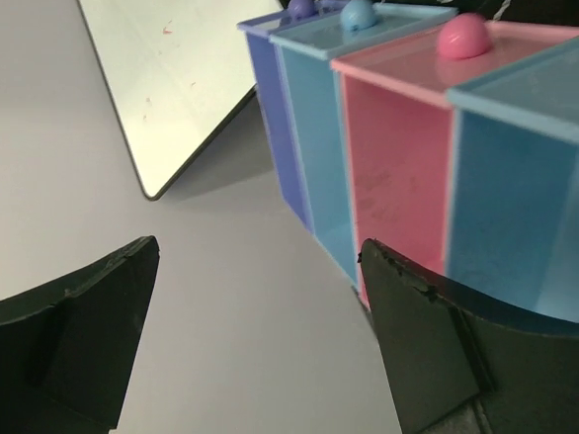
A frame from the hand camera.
Input: If only the right half of the picture were blacked out, would the whiteboard seen at column 162, row 18 be mostly blacked out too?
Output: no
Input: Which way should a virtual pan shift the view, left or right, so that the pink container seen at column 402, row 130 drifts toward the centre?
Output: right
